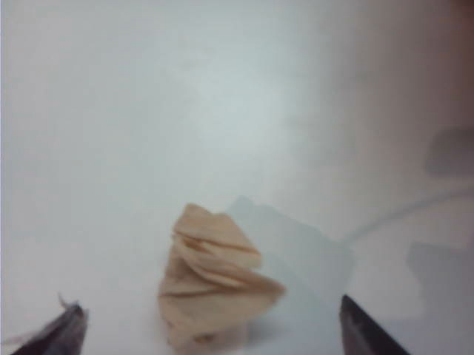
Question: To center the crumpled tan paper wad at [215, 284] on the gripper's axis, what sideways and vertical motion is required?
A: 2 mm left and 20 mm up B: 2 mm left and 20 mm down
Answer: B

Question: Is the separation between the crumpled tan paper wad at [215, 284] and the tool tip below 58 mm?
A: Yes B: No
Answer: A

